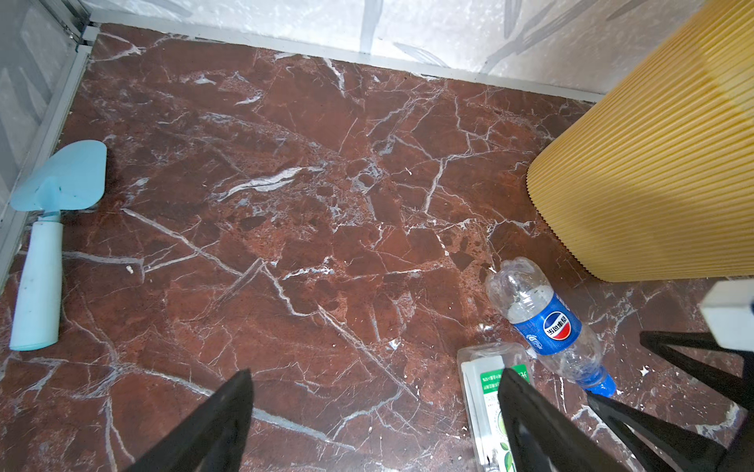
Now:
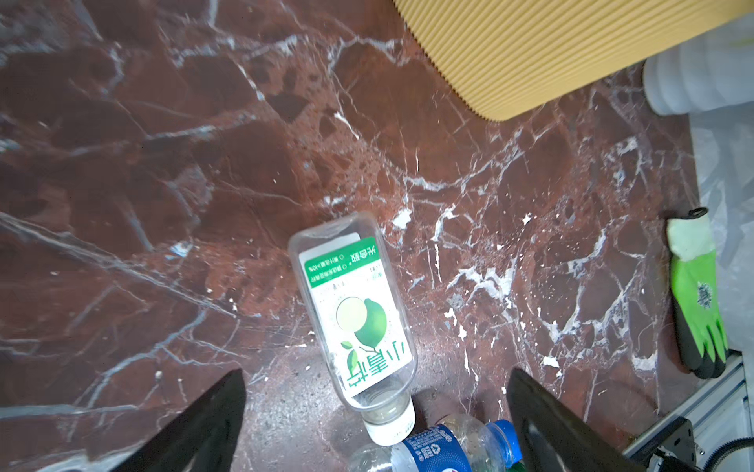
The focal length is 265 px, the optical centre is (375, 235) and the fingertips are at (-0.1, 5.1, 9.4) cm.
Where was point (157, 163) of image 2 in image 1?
[390, 288]
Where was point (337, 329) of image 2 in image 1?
[498, 430]
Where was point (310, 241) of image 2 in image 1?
[473, 356]
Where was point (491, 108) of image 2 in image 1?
[605, 274]
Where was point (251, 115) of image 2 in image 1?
[440, 264]
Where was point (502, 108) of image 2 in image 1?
[616, 276]
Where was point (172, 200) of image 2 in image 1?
[394, 311]
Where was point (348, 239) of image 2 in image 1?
[495, 359]
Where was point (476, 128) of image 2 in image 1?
[592, 285]
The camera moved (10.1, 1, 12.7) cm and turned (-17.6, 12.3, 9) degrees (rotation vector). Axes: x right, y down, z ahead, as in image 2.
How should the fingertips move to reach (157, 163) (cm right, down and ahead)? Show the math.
In image 1: (390, 288)
Lens distortion: small
With the camera's turn undone = (390, 288) rotated by (17.6, -12.3, -9) degrees = (334, 207)
Shift in x = 334 - 157 = 177 px
Pixels from centre = 334 - 375 = -41 px
Depth = (focal length * move right - pixels from centre * move ahead) / shift = (265 * 10.1 - (-41) * 12.7) / 177 = (2676.5 - (-520.7)) / 177 = 3197.2 / 177 = 18.1 cm
Right of the camera ~ -14.9 cm
Down from the camera ~ -4.6 cm
Offset = (right, down, depth) - fingertips = (-14.9, -4.6, 18.1) - (-0.1, 5.1, 9.4) = (-14.8, -9.7, 8.7) cm
If I closed now, would that point be between the fingertips? no
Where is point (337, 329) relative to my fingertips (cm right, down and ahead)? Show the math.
In image 1: (498, 430)
Lens distortion: small
With the camera's turn undone = (498, 430) rotated by (17.6, -12.3, -9) degrees = (439, 304)
Shift in x = 439 - 337 = 102 px
Pixels from centre = 439 - 375 = 64 px
Depth = (focal length * move right - pixels from centre * move ahead) / shift = (265 * 10.1 - 64 * 12.7) / 102 = (2676.5 - 812.8) / 102 = 1863.7 / 102 = 18.3 cm
Right of the camera ~ -2.7 cm
Down from the camera ~ 6.1 cm
Offset = (right, down, depth) - fingertips = (-2.7, 6.1, 18.3) - (-0.1, 5.1, 9.4) = (-2.6, 1.0, 8.9) cm
If I closed now, would that point be between the fingertips? no
